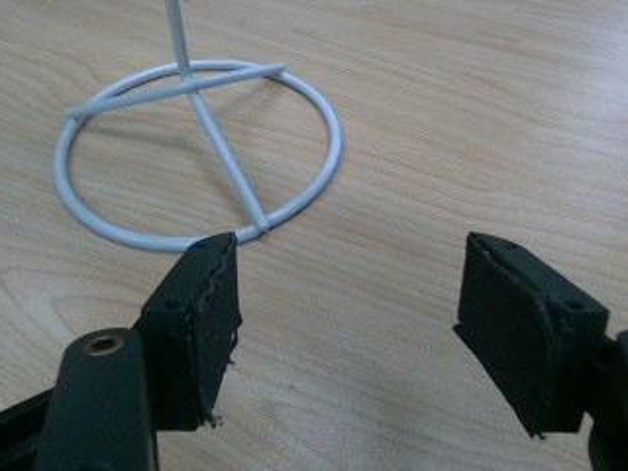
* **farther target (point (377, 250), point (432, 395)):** Point (377, 250).
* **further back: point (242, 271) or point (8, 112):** Point (8, 112).
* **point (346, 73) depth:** 252 millimeters.
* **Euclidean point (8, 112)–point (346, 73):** 184 millimeters.
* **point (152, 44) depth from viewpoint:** 267 millimeters.
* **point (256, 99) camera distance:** 234 millimeters.
